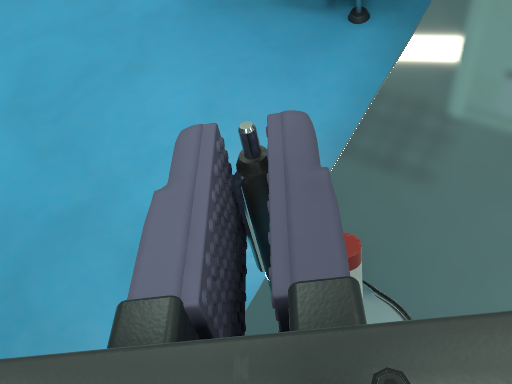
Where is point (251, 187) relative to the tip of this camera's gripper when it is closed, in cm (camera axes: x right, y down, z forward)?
(-0.1, 0.4, -0.7)

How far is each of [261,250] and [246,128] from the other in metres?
0.043

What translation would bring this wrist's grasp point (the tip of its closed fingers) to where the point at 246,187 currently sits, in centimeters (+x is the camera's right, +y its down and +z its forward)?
(-0.2, 0.4, -0.6)

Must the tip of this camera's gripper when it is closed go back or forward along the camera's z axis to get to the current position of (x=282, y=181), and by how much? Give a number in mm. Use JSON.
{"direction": "back", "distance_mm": 32}

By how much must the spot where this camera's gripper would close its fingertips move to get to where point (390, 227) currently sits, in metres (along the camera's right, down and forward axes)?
(0.100, 0.031, 0.230)

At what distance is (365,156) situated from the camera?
0.399 meters

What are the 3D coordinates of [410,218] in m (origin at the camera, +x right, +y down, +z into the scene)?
(0.115, 0.020, 0.362)

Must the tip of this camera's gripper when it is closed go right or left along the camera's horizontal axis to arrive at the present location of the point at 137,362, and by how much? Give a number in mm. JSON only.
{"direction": "left", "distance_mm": 16}

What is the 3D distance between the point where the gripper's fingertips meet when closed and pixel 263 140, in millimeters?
1334

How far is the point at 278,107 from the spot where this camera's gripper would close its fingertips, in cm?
141.0

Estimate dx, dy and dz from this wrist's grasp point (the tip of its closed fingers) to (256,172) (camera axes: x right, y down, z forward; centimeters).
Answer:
(0.0, 0.0, -1.1)

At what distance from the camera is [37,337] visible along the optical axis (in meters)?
1.247

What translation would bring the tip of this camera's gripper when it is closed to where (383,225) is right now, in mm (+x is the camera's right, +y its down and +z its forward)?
(95, 30, 232)

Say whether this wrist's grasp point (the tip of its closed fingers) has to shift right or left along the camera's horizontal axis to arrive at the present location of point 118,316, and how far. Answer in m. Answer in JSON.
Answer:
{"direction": "left", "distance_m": 0.023}

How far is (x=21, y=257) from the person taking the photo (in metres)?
1.389

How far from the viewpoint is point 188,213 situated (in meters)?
0.097

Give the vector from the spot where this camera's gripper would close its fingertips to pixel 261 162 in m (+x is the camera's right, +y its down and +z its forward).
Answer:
(0.001, -0.002, -0.011)

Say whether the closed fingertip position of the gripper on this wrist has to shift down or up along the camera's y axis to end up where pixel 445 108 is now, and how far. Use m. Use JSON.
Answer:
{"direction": "up", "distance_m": 0.065}
